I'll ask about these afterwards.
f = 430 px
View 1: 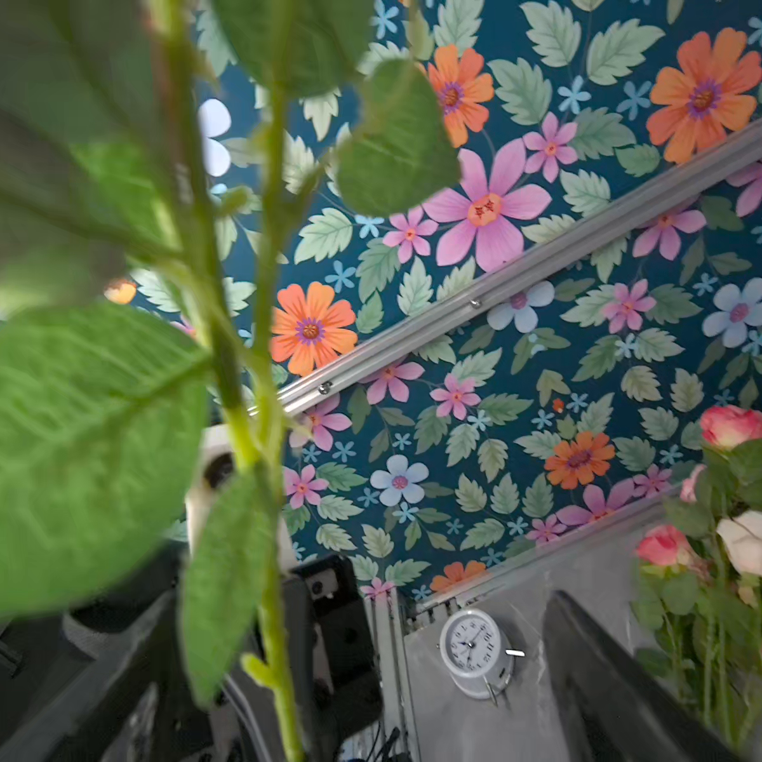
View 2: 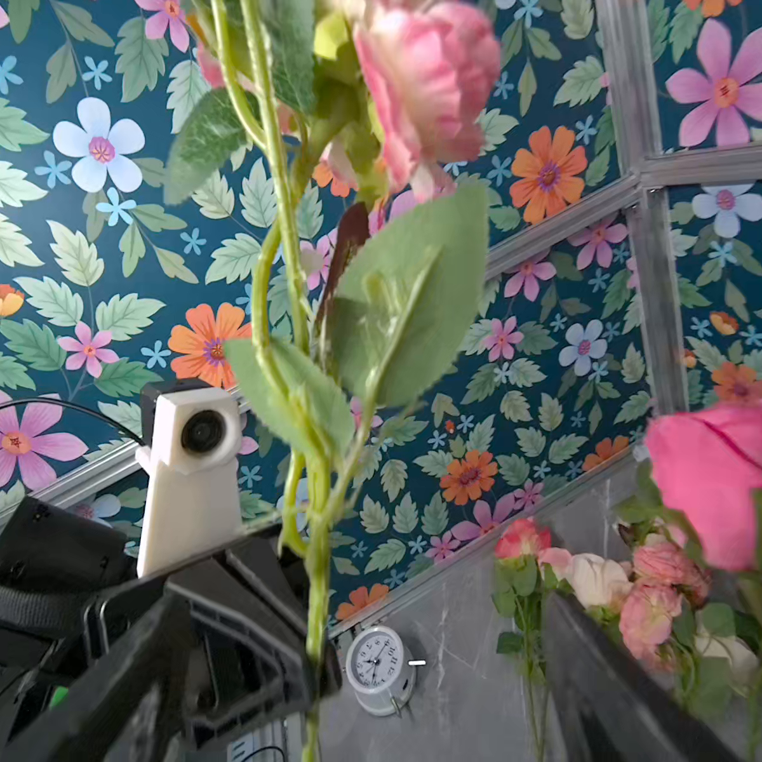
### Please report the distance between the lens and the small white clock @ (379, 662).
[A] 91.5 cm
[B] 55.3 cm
[B] 55.3 cm

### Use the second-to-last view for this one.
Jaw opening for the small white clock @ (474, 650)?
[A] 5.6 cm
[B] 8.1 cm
[B] 8.1 cm

